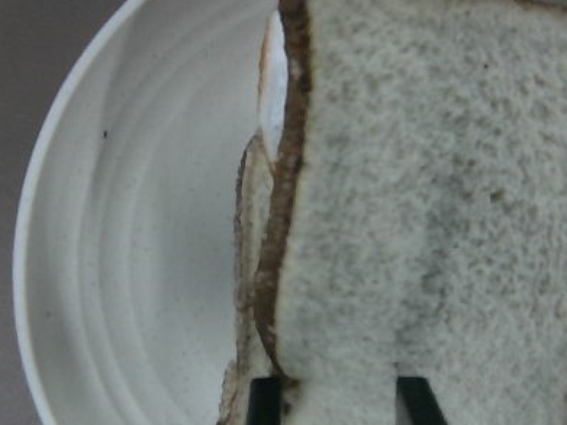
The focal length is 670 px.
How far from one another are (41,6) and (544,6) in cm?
13.4

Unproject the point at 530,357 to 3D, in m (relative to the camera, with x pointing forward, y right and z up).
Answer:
(0.185, 0.067, -0.039)

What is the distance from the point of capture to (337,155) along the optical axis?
0.158m

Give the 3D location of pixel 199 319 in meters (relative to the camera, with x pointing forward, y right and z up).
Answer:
(0.196, -0.024, -0.031)

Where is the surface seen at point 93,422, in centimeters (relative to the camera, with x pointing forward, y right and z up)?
(17.7, -4.9, -5.4)

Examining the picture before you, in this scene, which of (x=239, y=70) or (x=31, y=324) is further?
(x=239, y=70)

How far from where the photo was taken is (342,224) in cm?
16.3

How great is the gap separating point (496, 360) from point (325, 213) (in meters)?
0.064

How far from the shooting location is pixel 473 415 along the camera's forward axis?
18.2 cm

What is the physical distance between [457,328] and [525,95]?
62 millimetres

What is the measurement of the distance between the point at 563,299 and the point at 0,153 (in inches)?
6.28

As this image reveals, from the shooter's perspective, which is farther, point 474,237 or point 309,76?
point 474,237

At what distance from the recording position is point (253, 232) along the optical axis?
185 millimetres

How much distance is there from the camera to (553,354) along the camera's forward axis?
7.35 inches

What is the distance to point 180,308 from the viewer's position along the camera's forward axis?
0.195m

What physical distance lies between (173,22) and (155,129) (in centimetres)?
3.0

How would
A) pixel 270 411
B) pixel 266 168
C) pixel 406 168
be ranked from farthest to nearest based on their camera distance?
pixel 266 168
pixel 406 168
pixel 270 411

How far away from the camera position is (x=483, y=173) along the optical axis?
169 millimetres

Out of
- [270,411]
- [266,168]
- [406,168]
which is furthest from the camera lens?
[266,168]

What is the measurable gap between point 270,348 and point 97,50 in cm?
8.4

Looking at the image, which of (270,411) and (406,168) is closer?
(270,411)

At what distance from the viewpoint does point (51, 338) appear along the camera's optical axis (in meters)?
0.171

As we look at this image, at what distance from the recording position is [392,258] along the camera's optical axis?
0.168m
